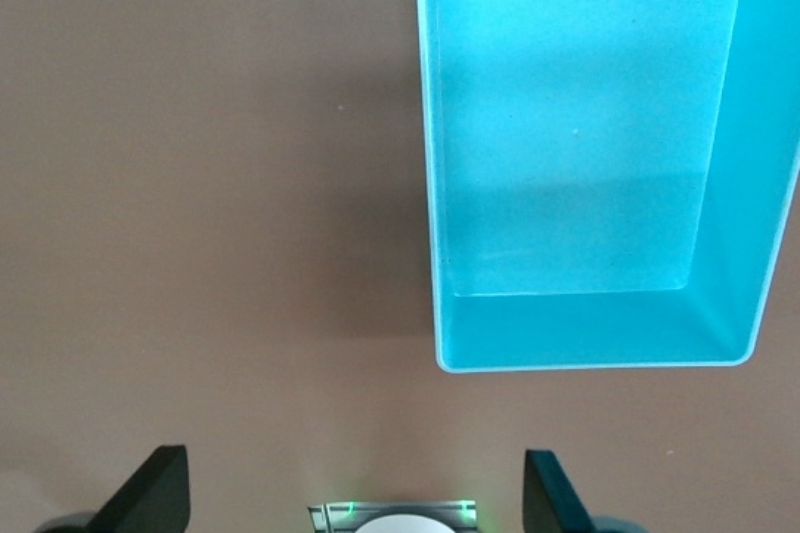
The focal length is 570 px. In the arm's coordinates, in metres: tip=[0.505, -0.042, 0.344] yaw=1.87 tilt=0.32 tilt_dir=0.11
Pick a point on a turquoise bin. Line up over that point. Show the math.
Turquoise bin: at (626, 50)
Going straight down, the gripper lands at: (406, 152)
Gap right in the picture ~ 0.167 m
Gap up in the picture ~ 0.081 m
Picture right, in the arm's axes = (cos(yaw), sin(yaw)) = (cos(1.87), sin(1.87)) = (-0.295, 0.956)
Picture up, in the arm's axes = (-sin(yaw), cos(yaw)) = (-0.956, -0.295)
Move = gap right * picture right + gap up * picture up = 0.167 * (-0.295, 0.956) + 0.081 * (-0.956, -0.295) = (-0.127, 0.136) m
New position = tip + move = (0.505, -0.042) + (-0.127, 0.136) = (0.378, 0.094) m
Distance to move = sqrt((-0.127)**2 + 0.136**2) = 0.186 m
Lined up before the move (within 0.02 m)? 0.186 >= 0.02, so no
